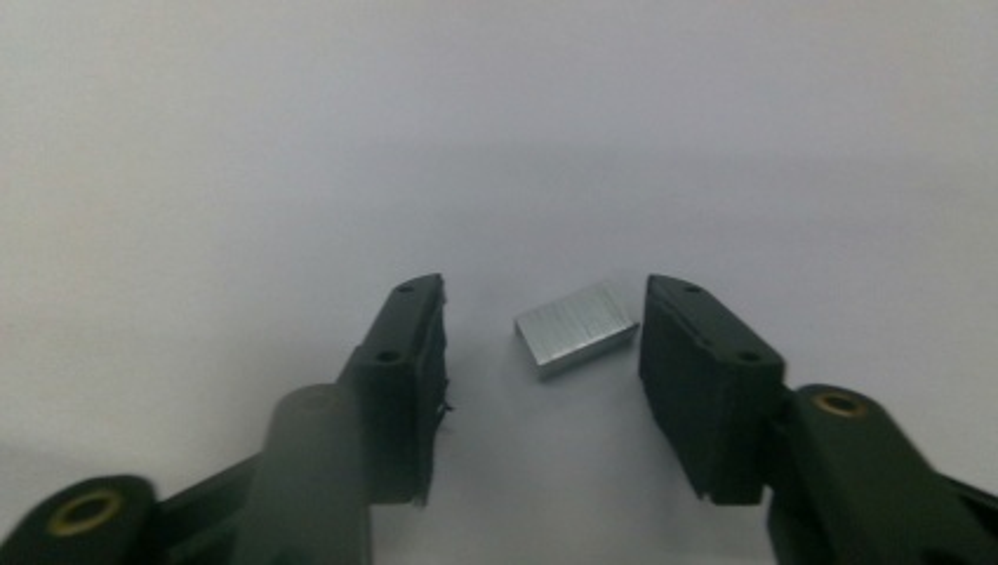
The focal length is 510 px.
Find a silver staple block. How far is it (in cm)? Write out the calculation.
Location: (575, 328)
Edges: (527, 349), (624, 306)
Apparent span = √((624 - 527)² + (349 - 306)²) = 106 px
True span ≈ 2.3 cm
Depth = focal length × true span / apparent span = 510 × 2.3 / 106 = 11.1 cm
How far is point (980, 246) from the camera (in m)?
0.122
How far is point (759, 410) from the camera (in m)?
0.066
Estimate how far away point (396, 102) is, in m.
0.156
